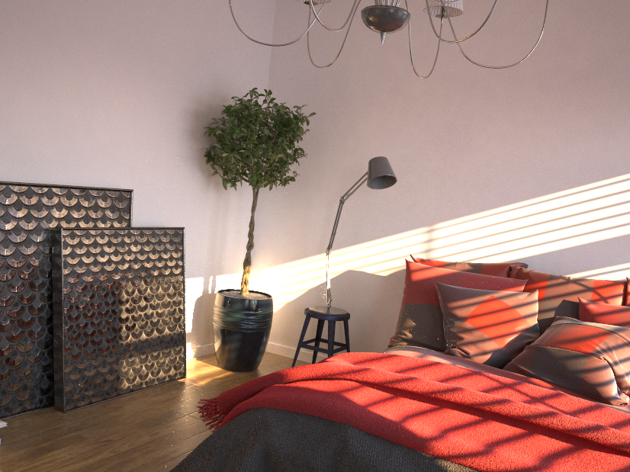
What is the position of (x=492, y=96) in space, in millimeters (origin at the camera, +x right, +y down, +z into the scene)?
(1184, -932, 4578)

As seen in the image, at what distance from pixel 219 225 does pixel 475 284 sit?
2016 mm

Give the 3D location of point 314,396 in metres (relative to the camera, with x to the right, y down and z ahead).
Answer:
(0.00, 0.67, 2.79)

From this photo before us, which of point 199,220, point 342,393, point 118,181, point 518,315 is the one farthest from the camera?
point 199,220

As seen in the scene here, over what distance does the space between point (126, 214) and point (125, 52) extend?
98 centimetres

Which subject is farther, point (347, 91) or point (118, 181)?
point (347, 91)

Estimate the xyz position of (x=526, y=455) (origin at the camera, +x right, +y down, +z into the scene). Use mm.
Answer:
(756, 785, 2420)

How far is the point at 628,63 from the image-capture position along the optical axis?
4.18 m

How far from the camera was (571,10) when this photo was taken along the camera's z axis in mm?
4329

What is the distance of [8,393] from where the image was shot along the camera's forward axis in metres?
3.50

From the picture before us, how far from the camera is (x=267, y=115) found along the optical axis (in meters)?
4.59

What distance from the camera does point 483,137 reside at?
15.1ft

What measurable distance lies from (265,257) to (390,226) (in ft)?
3.68

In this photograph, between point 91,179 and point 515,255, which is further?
point 515,255

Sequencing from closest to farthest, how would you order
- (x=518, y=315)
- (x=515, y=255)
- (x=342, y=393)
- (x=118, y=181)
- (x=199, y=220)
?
1. (x=342, y=393)
2. (x=518, y=315)
3. (x=118, y=181)
4. (x=515, y=255)
5. (x=199, y=220)

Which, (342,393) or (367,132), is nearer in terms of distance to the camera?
(342,393)

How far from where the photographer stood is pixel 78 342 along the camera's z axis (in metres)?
3.75

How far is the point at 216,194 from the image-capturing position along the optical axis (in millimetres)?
5062

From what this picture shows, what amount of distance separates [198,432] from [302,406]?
108cm

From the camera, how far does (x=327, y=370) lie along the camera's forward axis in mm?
2915

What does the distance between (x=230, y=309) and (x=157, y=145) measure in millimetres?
1235

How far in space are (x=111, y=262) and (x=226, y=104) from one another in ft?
5.40

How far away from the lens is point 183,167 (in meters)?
4.70
